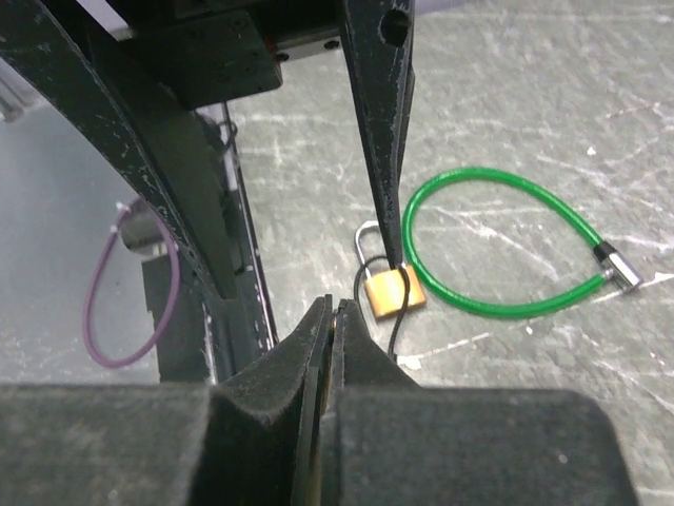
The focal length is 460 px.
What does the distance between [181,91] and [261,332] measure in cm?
35.7

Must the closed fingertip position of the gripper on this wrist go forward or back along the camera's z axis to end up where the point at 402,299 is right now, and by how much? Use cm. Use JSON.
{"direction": "forward", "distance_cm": 33.1}

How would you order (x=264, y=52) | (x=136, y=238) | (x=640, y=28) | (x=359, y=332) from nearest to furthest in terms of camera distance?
1. (x=359, y=332)
2. (x=264, y=52)
3. (x=136, y=238)
4. (x=640, y=28)

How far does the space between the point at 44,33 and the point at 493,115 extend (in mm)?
581

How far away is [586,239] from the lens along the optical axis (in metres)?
0.509

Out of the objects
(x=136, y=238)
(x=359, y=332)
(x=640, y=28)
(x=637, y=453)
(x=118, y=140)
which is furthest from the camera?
(x=640, y=28)

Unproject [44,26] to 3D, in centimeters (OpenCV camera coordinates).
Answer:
(-6.9, -5.4, 11.0)

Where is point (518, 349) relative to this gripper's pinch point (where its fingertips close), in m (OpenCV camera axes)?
(0.187, 0.081, 0.312)

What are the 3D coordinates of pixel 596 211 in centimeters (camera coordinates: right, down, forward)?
(30.6, -4.9, 52.6)

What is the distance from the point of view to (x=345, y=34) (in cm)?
11.9

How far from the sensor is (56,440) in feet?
0.104

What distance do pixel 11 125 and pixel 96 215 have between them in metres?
0.229

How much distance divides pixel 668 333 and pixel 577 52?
1.376ft

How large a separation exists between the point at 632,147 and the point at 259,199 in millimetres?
476

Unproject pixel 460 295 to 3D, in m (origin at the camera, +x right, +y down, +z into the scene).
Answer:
(0.133, 0.046, 0.485)

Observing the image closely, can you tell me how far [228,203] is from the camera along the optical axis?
568 millimetres

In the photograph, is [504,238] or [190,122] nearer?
[190,122]

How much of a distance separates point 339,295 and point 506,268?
0.188 meters

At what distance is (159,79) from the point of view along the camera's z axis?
159 millimetres

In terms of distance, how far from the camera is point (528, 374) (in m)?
0.450

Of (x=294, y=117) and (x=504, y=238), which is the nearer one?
(x=504, y=238)

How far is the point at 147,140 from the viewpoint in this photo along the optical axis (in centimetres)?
13.7

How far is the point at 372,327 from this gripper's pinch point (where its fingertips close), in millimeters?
344

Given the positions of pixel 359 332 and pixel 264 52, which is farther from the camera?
pixel 264 52

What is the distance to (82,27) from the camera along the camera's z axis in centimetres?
11.7

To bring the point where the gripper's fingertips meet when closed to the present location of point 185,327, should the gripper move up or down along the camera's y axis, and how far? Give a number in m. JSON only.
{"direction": "down", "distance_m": 0.063}

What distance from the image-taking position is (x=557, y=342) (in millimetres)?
462
